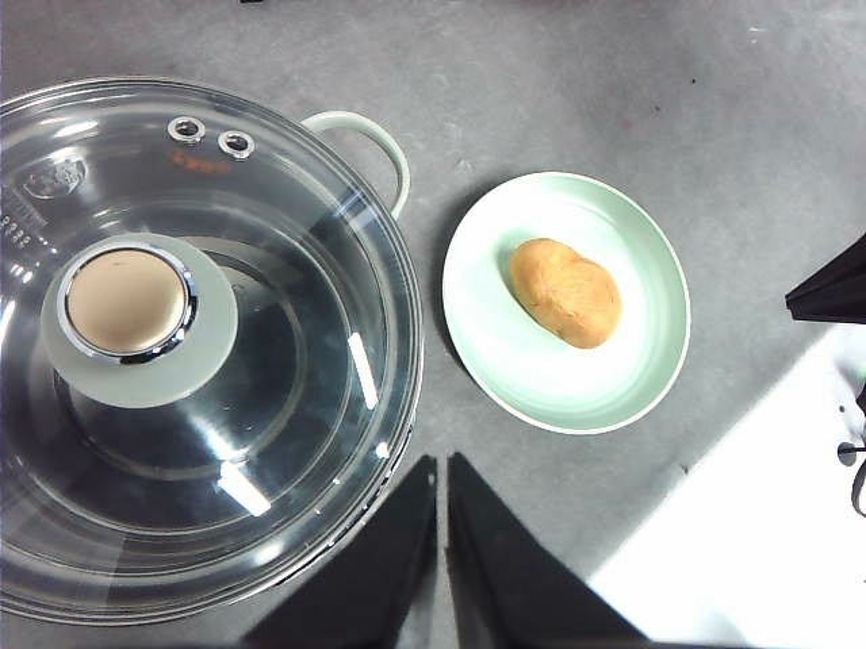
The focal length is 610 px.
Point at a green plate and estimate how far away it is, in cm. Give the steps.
Position in the image: (563, 388)
Edge pixels: (534, 175), (599, 432)
Apparent size = √((599 - 534)² + (432 - 175)²) = 265 px
True size ≈ 20.4 cm
Depth = focal length · true size / apparent size = 610 · 20.4 / 265 = 47.0 cm
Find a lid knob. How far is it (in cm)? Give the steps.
Position in the image: (127, 296)
Edge pixels: (127, 249), (127, 353)
Apparent size = 353 - 249 = 104 px
True size ≈ 3.9 cm
Depth = focal length · true size / apparent size = 610 · 3.9 / 104 = 22.9 cm
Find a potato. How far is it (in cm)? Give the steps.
Position in the image: (566, 291)
Edge pixels: (513, 256), (614, 325)
Apparent size = √((614 - 513)² + (325 - 256)²) = 122 px
True size ≈ 9.2 cm
Depth = focal length · true size / apparent size = 610 · 9.2 / 122 = 46.0 cm
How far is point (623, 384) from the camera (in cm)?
48.7
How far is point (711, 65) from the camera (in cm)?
58.9
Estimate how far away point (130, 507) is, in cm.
33.1
